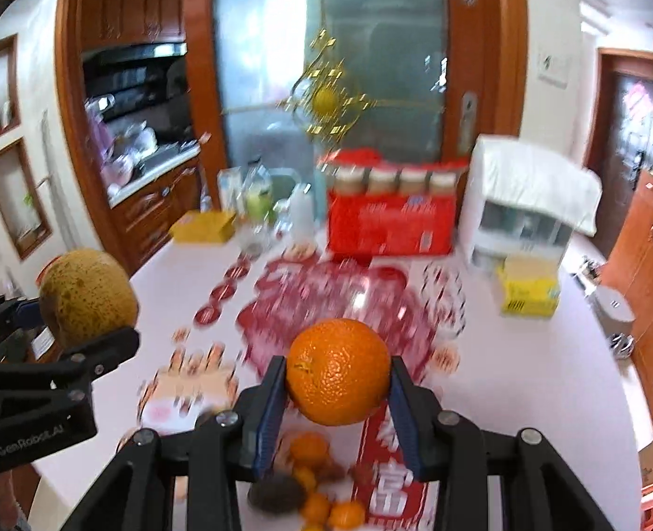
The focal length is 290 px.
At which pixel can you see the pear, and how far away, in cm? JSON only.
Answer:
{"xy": [88, 296], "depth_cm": 10.9}

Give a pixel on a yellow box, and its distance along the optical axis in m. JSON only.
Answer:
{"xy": [204, 228], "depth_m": 0.716}

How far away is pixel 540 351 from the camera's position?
40.5 cm

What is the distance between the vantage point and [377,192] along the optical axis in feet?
1.873

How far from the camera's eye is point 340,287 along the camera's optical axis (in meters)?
0.508

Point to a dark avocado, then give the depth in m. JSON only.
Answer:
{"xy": [277, 494], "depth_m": 0.220}

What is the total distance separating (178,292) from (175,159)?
1.437 m

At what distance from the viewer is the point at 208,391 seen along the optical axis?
0.389m

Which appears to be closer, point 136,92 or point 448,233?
point 448,233

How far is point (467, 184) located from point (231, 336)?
0.593 meters

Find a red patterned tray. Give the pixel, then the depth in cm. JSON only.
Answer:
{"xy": [359, 303], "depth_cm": 49.8}

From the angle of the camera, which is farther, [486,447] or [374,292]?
[374,292]

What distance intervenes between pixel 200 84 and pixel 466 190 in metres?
0.760

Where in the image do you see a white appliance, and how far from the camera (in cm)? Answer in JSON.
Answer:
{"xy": [524, 209], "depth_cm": 47.5}

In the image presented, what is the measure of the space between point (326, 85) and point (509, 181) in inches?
18.90

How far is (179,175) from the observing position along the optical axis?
5.438 ft

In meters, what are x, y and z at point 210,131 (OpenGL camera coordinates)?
(-0.336, 0.393, -0.727)

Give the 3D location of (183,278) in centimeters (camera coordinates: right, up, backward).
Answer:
(-33.5, -2.7, -61.8)

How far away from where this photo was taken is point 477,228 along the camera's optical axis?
1.714ft

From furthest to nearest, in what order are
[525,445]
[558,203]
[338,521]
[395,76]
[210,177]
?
[210,177], [395,76], [558,203], [338,521], [525,445]

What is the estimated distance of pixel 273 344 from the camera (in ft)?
1.375

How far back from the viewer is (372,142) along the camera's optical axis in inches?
26.93

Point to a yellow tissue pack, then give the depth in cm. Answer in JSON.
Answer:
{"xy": [529, 289], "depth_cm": 46.1}
